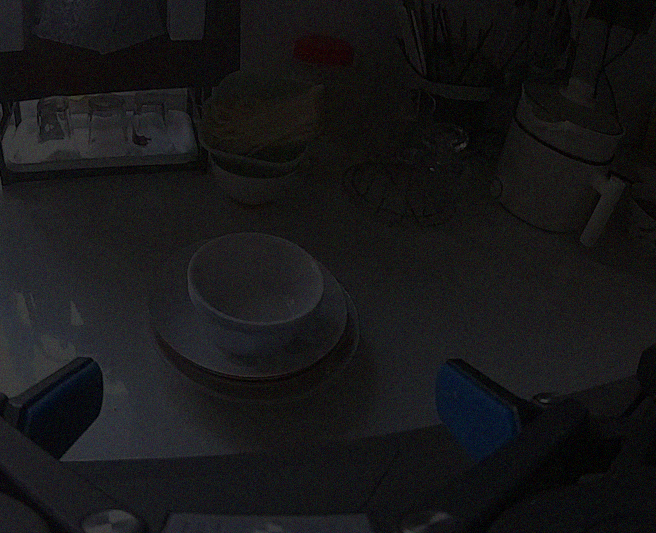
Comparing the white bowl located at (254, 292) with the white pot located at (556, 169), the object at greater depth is the white pot.
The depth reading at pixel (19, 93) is 62.2 cm.
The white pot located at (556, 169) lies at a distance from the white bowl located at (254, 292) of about 47.2 cm.
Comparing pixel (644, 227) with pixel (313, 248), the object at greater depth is pixel (644, 227).
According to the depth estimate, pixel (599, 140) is 67.9 cm from the camera.
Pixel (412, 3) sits 72.4 cm from the camera.
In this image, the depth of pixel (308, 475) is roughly 46.4 cm.
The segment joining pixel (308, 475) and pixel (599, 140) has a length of 57.9 cm.
